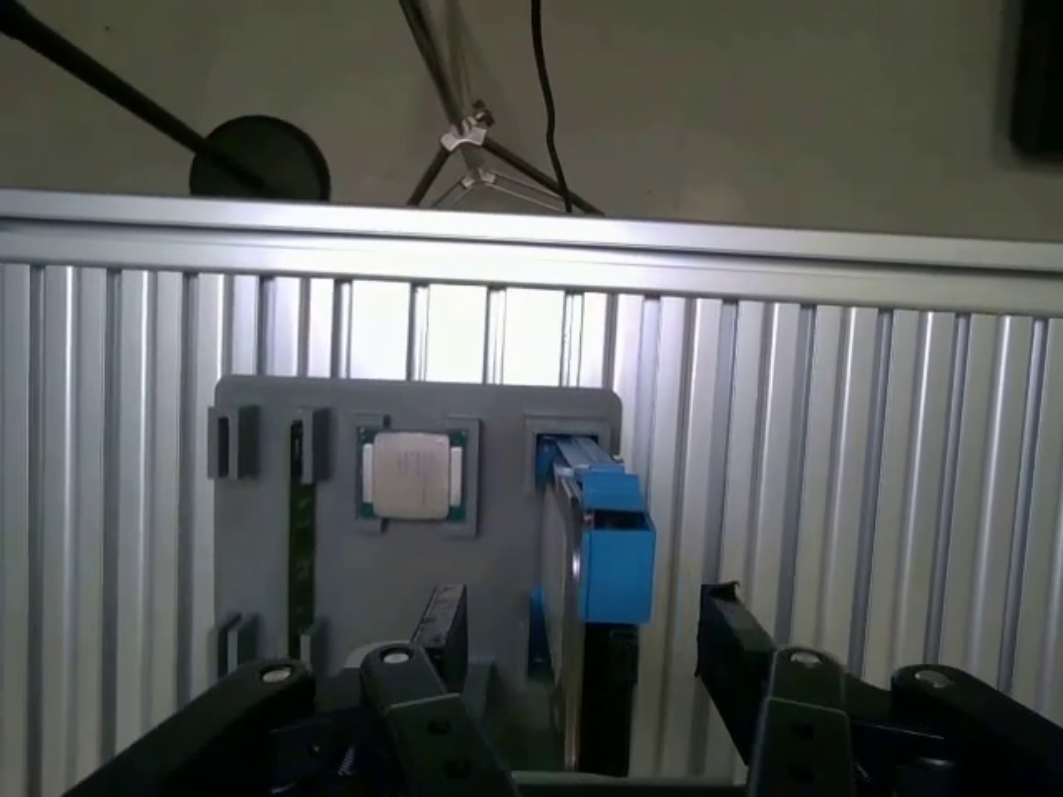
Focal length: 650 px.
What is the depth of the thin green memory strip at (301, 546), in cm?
32.3
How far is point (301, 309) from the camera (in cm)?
33.5
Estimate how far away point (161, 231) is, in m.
0.336
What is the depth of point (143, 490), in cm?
34.2
